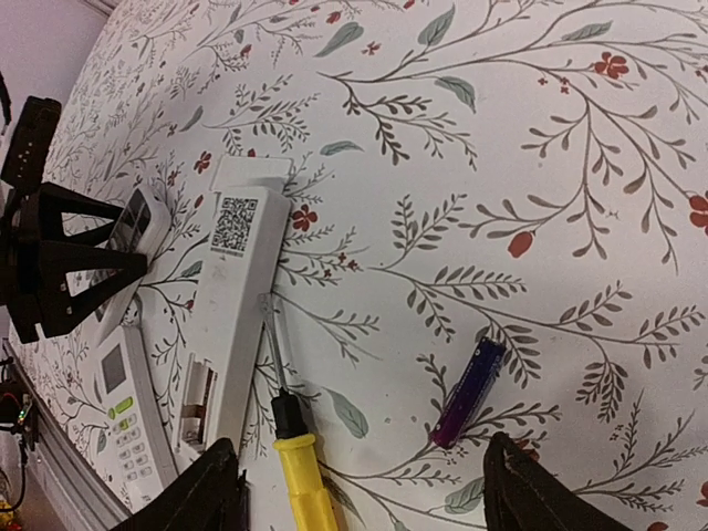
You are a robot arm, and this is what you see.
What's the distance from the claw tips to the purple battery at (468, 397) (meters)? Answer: 0.048
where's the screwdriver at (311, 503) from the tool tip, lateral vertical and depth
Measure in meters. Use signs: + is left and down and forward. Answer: +0.020, +0.064, +0.019
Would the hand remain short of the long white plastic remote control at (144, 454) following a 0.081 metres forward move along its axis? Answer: Nope.
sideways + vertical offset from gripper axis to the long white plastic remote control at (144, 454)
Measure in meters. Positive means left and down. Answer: +0.135, +0.104
